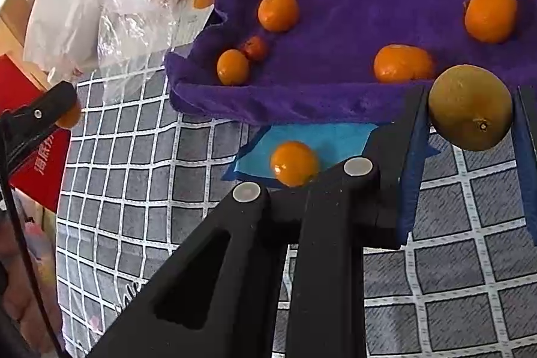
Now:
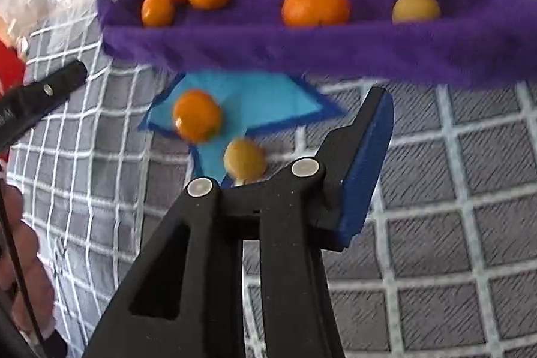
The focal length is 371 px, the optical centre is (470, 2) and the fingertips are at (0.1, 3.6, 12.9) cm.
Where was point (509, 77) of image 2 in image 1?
out of view
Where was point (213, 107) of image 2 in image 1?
[310, 157]
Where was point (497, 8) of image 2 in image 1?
out of view
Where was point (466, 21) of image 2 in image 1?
[532, 67]
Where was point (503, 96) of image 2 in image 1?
out of view
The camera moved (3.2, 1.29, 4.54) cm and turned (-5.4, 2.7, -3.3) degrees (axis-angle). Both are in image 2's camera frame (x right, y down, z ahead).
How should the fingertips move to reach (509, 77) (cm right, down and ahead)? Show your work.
Same point in image 1: out of view, so can't triangulate
Depth by eye ≈ 19.5 cm
Right of the camera = (x − centre x) × depth / focal length = (509 − 470) × 19.5 / 371 = 2.0 cm
Down from the camera = (y − centre y) × depth / focal length = (77 − 2) × 19.5 / 371 = 3.9 cm
From the fingertips = (right, down, depth) − fingertips = (2.0, 3.9, 19.5) − (0.1, 3.6, 12.9) = (1.9, 0.3, 6.6) cm
Between the fingers? no
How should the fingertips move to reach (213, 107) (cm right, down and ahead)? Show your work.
Same point in image 1: (310, 157)
Lens distortion: too large to triangulate
Depth by eye ≈ 17.6 cm
Right of the camera ≈ -15.3 cm
Down from the camera ≈ 6.3 cm
From the fingertips = (right, down, depth) − fingertips = (-15.3, 6.3, 17.6) − (0.1, 3.6, 12.9) = (-15.4, 2.7, 4.7) cm
Between the fingers? no
